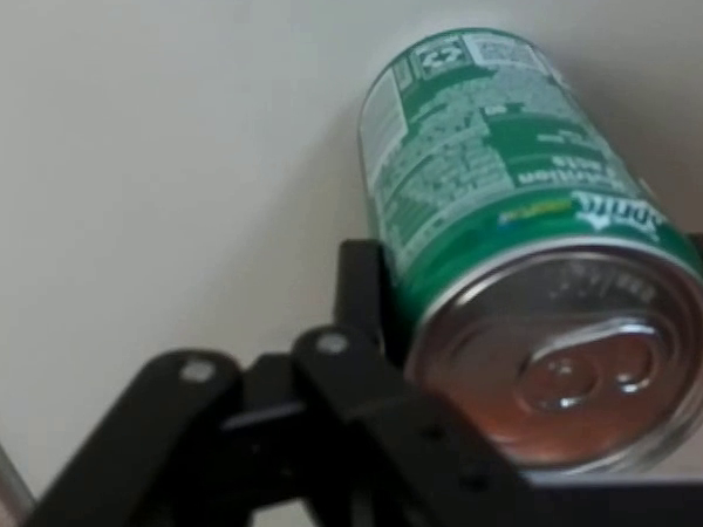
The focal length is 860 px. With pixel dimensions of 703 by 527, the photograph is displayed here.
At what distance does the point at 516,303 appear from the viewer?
0.447 feet

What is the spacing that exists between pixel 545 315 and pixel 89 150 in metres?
0.138

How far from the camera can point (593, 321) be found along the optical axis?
139 mm

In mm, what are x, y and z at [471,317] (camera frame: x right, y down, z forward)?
(19, 9, 137)

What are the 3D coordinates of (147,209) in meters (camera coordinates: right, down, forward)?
(-0.056, -0.015, 0.236)

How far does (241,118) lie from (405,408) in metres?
0.138

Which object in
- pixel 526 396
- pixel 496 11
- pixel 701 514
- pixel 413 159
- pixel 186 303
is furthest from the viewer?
pixel 186 303

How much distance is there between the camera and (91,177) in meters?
0.230

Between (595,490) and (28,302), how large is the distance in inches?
7.77

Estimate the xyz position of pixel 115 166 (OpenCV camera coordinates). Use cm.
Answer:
(-6.3, -2.6, 22.8)

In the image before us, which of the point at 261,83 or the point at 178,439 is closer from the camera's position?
the point at 178,439

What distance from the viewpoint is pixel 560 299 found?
13.6 cm

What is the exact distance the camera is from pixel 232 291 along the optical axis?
0.253 m

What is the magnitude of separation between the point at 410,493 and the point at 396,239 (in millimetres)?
74

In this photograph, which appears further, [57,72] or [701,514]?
[57,72]

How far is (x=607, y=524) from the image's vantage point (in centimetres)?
9.0

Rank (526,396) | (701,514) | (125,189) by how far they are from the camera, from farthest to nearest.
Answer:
(125,189)
(526,396)
(701,514)

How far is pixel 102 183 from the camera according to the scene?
231 millimetres

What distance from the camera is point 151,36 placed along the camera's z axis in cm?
20.9

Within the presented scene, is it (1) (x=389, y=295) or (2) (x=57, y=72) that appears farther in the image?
(2) (x=57, y=72)

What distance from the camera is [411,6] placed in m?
0.209

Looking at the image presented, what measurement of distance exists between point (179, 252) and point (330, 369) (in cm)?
13.6

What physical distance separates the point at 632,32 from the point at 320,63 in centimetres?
8.1
